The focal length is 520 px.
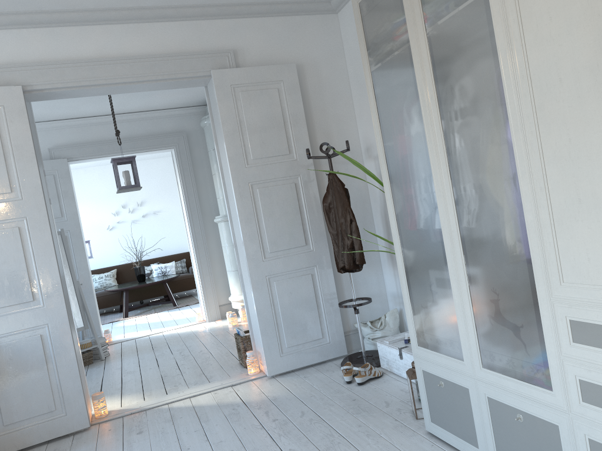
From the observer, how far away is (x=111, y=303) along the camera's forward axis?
931 cm

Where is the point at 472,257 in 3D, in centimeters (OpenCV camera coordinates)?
(142, 19, 432)

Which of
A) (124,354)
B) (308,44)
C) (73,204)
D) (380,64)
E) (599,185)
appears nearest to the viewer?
(599,185)

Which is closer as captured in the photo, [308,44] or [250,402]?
[250,402]

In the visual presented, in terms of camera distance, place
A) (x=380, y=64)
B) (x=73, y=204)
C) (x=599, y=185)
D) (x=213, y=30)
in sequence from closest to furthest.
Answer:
(x=599, y=185), (x=213, y=30), (x=380, y=64), (x=73, y=204)

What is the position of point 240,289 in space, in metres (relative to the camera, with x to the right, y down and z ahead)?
(-0.76, 0.69, 6.52)

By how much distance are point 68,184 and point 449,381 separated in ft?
17.7

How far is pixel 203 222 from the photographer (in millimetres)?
6899

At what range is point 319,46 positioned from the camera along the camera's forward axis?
4210 millimetres

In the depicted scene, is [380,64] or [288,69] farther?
[380,64]

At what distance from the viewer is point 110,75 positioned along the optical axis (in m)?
3.65

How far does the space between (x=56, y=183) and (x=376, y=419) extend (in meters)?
5.01

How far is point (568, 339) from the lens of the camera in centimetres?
163

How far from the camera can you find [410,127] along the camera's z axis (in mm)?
4867

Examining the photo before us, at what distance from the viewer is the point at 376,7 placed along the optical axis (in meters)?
5.26

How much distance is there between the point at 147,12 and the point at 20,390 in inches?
106

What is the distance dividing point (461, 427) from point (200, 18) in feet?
10.7

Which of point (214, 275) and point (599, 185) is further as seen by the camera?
point (214, 275)

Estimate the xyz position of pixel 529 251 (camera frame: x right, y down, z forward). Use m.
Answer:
(1.64, 0.12, 3.74)

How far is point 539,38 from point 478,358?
1208 mm

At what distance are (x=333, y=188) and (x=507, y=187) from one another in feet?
4.13

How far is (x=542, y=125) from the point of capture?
1.58 meters

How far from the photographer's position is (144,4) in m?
3.65
